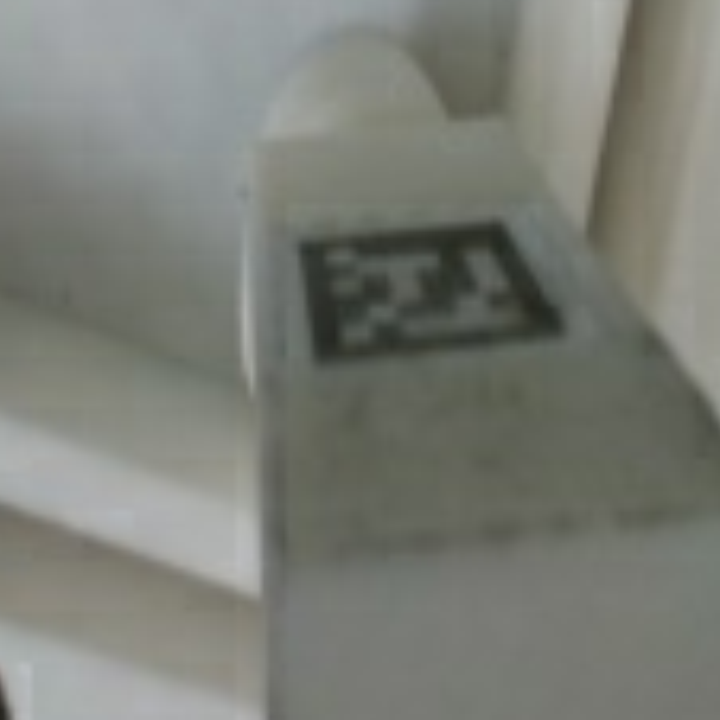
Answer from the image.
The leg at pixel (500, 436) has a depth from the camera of 0.067 m.
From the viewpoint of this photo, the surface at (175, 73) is 0.146 m away.
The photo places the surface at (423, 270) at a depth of 0.088 m.
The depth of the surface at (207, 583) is 0.141 m.
